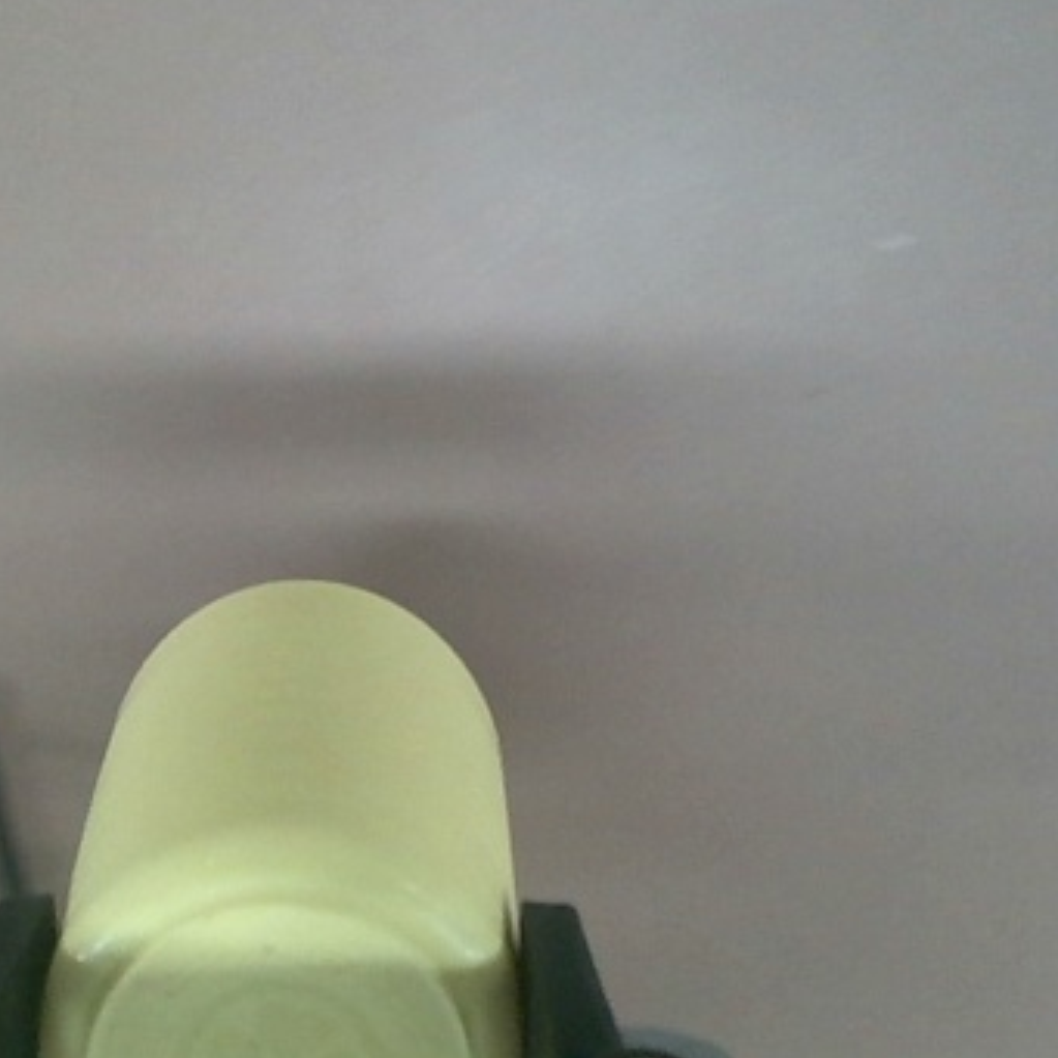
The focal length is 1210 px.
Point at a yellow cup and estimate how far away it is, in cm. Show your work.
Location: (280, 1016)
Edges: (66, 921), (513, 921)
Apparent size = 513 - 66 = 447 px
Physical size ≈ 5.3 cm
Distance from the camera = focal length · physical size / apparent size = 1210 · 5.3 / 447 = 14.3 cm
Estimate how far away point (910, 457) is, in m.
0.361
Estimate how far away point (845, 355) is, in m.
0.358
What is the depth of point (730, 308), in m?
0.358
